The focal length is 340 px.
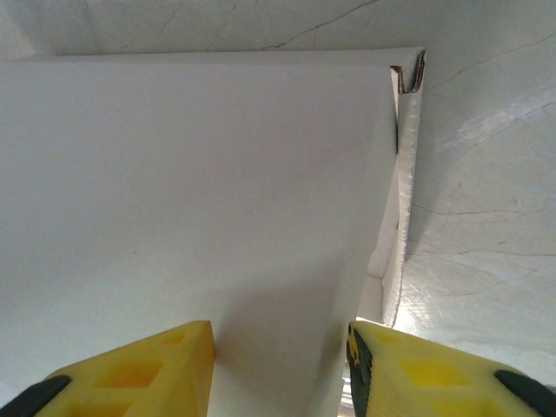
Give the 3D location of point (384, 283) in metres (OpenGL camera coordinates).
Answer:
(0.060, -0.040, -0.184)

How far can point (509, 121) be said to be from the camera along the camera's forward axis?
107 mm

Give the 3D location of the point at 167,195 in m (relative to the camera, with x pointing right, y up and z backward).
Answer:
(-0.036, 0.005, -0.115)

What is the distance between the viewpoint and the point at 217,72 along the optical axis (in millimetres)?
112

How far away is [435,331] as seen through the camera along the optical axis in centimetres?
21.5

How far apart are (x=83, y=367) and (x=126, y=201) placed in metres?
0.066

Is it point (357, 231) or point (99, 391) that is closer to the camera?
point (99, 391)

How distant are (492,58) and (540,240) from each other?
0.257ft

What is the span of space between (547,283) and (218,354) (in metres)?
0.144

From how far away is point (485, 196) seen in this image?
5.14 inches

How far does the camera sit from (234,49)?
0.442 feet

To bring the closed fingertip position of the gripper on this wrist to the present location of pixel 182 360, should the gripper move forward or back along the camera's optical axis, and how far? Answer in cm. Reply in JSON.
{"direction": "back", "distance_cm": 2.3}

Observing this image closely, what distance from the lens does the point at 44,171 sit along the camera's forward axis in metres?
0.142

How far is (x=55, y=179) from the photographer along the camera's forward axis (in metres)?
0.139

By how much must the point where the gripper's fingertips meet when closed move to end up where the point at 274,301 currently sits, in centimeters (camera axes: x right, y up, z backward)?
(-0.1, 1.0, -0.3)

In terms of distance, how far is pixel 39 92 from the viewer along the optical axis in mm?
150

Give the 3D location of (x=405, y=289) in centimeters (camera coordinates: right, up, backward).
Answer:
(7.7, -4.7, -19.9)

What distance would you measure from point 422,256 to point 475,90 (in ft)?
0.297

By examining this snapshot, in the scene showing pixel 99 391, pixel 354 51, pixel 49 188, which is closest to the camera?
pixel 99 391

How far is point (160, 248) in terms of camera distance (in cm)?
11.3

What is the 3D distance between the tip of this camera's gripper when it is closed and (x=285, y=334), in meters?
0.002

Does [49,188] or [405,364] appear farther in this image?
[49,188]

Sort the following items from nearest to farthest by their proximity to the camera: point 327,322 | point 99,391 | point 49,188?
1. point 99,391
2. point 327,322
3. point 49,188

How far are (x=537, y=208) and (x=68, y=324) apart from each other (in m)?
0.179

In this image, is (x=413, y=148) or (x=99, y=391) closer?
(x=99, y=391)

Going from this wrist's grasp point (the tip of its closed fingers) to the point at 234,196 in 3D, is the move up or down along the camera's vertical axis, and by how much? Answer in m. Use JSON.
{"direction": "up", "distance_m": 0.039}

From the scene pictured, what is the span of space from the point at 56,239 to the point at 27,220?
0.021 meters
